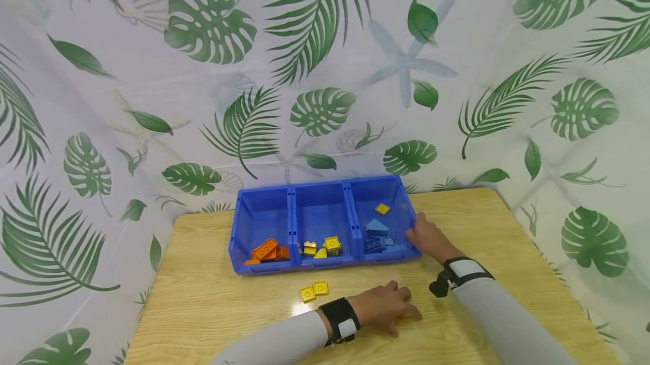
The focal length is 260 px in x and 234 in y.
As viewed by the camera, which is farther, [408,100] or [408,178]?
[408,178]

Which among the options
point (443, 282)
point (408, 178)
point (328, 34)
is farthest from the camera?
point (408, 178)

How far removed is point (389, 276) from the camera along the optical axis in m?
0.66

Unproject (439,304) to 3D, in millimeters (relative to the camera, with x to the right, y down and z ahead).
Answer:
(281, 311, 599)

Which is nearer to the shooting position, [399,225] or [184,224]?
[399,225]

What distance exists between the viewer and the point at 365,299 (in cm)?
50.7

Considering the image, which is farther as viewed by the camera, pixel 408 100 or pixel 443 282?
pixel 408 100

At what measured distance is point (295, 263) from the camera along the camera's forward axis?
63.6 centimetres

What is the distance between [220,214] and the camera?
83.8cm

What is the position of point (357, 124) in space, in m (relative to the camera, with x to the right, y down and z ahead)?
(0.096, -0.150, 0.616)

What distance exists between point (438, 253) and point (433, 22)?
46.9 cm

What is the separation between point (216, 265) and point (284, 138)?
425 millimetres

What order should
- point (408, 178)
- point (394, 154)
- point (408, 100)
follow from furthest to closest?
1. point (408, 178)
2. point (394, 154)
3. point (408, 100)

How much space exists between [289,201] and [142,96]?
1.351 feet

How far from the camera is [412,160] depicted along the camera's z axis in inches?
28.39

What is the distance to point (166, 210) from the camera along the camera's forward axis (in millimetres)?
807

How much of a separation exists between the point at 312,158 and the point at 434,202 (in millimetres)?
409

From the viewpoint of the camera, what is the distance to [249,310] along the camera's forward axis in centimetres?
61.6

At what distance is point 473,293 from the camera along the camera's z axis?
17.30 inches

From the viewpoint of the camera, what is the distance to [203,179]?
0.72 metres

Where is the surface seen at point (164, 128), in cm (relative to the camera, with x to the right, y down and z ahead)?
(-33.0, -12.9, 57.2)

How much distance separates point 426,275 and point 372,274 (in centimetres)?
13.5

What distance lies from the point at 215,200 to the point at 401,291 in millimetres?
578
